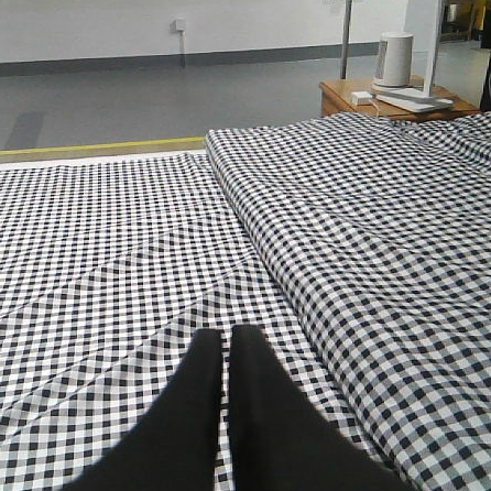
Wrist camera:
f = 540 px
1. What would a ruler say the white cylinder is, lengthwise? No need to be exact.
about 0.2 metres
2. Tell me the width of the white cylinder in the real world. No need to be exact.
about 0.1 metres
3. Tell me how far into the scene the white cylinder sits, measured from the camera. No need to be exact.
about 1.9 metres
